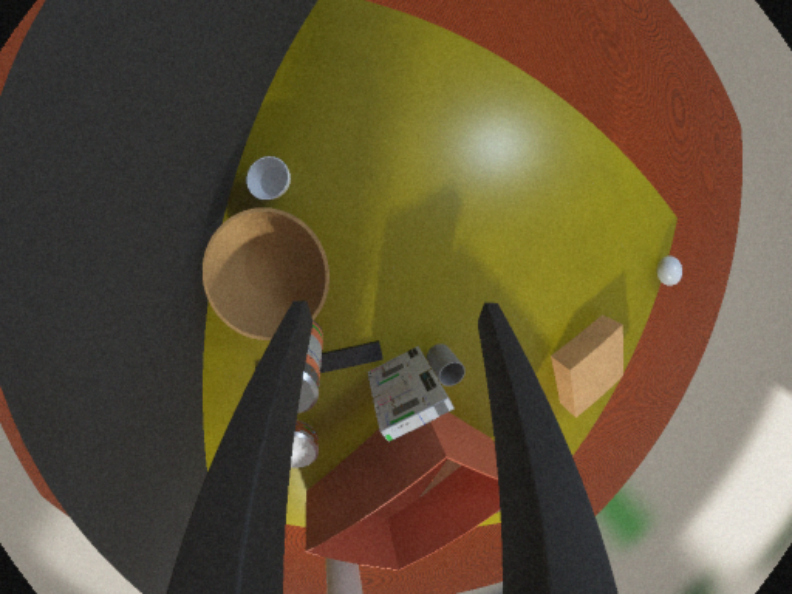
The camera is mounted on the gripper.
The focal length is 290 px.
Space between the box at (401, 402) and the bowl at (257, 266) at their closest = 12.2 cm
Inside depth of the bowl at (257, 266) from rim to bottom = 6.4 cm
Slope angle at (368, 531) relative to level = 90°
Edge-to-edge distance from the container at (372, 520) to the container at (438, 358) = 5.0 cm
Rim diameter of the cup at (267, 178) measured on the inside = 4.5 cm
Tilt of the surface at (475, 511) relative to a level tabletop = 90°
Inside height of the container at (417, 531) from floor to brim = 13.5 cm
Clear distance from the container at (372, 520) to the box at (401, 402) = 5.4 cm
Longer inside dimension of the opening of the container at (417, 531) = 30.4 cm
